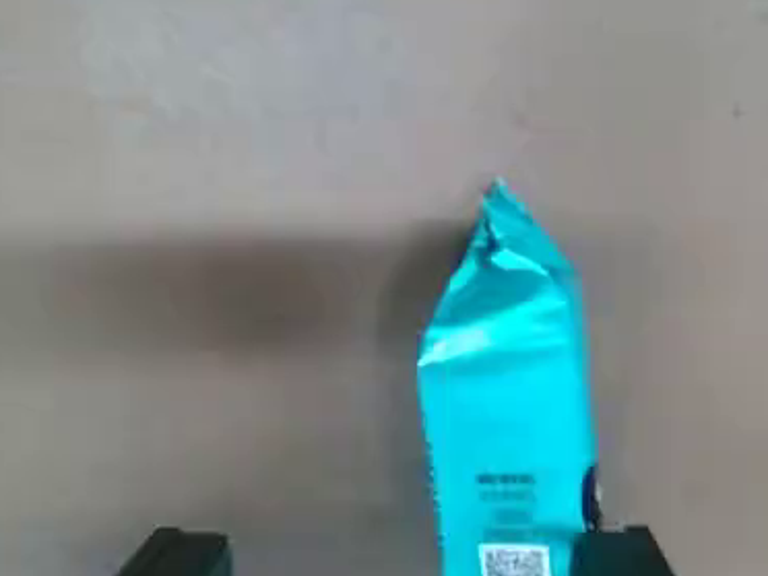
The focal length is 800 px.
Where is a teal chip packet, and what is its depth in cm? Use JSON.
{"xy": [502, 356], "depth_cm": 16.8}
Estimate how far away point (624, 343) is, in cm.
21.9
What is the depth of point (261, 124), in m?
0.19
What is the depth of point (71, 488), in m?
0.19
